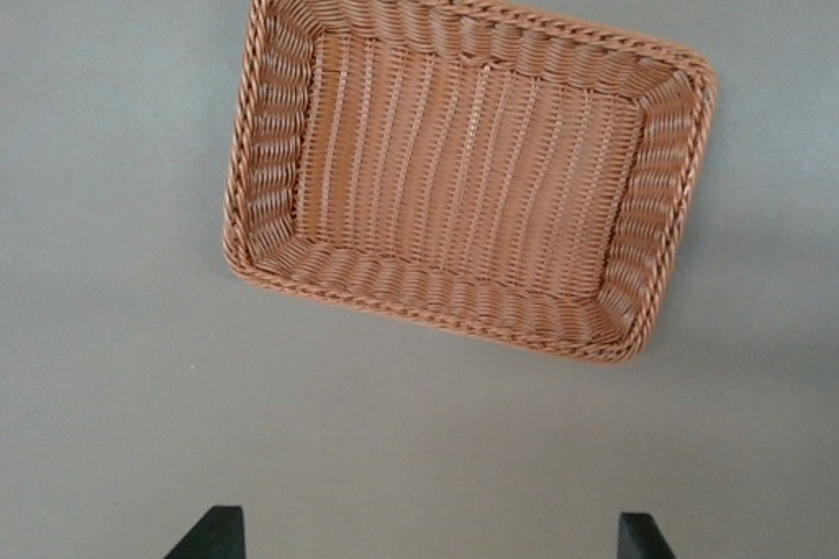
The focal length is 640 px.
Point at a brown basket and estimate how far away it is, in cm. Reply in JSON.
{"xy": [472, 164], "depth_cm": 53.3}
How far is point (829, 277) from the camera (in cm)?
55.4
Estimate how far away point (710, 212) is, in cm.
54.3
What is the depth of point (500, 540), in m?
0.617
